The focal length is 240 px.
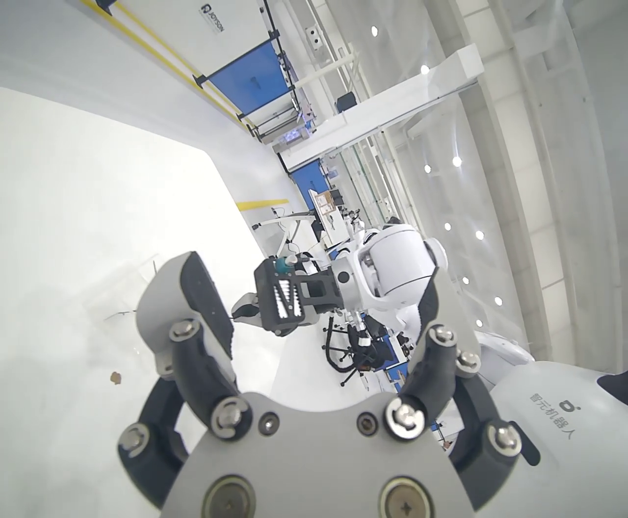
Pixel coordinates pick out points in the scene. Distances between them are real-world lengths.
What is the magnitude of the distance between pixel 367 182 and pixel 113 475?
19.896ft

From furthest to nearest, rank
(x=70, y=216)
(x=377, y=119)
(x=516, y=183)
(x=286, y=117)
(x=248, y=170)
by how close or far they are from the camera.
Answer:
(x=286, y=117), (x=377, y=119), (x=516, y=183), (x=248, y=170), (x=70, y=216)

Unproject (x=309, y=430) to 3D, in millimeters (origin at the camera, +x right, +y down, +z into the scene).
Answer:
(-3, 44, 58)

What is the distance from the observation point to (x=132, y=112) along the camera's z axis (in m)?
1.47

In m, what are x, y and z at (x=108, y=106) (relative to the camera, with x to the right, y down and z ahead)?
(-1.248, -0.900, 1.281)

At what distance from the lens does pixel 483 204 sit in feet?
14.61

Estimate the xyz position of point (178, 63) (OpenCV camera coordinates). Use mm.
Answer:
(-1491, -2060, 2318)

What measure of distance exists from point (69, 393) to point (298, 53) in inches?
224.35

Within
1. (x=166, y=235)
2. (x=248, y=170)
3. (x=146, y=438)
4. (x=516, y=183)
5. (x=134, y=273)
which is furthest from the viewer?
(x=516, y=183)

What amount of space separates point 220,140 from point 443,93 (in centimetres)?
341.5

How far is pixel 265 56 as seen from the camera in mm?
2784

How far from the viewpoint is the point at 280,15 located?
3881 millimetres

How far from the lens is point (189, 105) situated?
231.9 centimetres

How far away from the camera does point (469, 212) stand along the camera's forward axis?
4782mm

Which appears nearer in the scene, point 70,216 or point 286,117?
point 70,216

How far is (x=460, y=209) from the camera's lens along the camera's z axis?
16.046ft

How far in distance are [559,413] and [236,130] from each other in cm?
421.2

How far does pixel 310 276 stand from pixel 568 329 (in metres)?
6.33

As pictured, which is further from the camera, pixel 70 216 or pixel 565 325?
pixel 565 325

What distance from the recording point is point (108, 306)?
0.26 metres

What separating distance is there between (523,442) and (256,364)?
464mm

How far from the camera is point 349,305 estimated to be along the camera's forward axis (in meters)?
0.29
